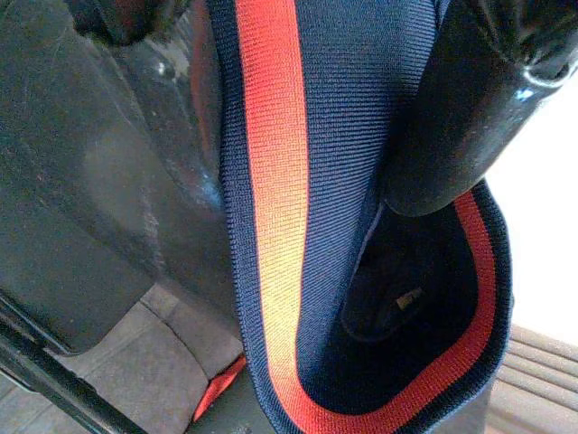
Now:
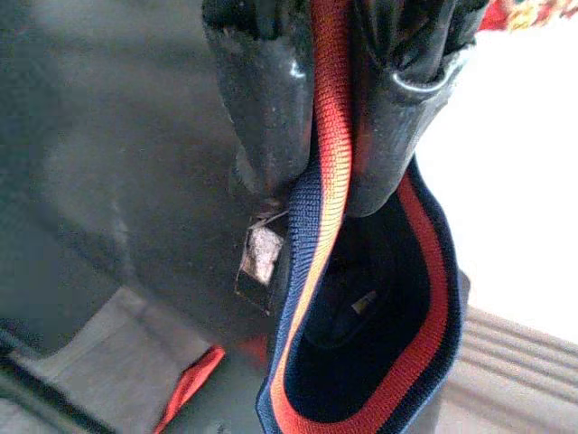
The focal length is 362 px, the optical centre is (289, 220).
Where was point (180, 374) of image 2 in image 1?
[207, 382]
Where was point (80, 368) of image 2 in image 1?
[109, 368]
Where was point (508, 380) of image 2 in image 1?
[559, 404]
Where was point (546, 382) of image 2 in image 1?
out of view
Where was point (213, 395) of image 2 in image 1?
[240, 395]
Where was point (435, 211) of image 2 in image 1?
on the gripper
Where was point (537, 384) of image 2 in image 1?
out of view
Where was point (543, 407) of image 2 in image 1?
out of view
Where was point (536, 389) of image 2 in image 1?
out of view
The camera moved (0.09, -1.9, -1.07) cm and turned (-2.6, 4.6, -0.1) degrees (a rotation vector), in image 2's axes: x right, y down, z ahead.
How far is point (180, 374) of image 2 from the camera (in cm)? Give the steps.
Same point in image 1: (207, 382)
Lens distortion: small
With the camera's turn undone = (207, 382) rotated by (2.6, -4.6, 0.1) degrees = (177, 366)
Disparity in y = 366 - 374 = -8 px, too small to triangulate
Depth by eye ~ 58.2 cm
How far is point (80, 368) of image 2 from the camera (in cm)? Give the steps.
Same point in image 1: (109, 368)
Lens distortion: small
With the camera's turn undone = (109, 368) rotated by (2.6, -4.6, 0.1) degrees = (75, 355)
Disparity in y = 355 - 368 = -13 px
Pixels from centre = 355 - 220 = 135 px
Depth = (focal length * move down - pixels from centre * move ahead) / disparity = (362 * (-1.9) - 135 * (-1.07)) / (-13) = (-687.8 - (-144.45)) / (-13) = -543.35 / (-13) = 41.8 cm
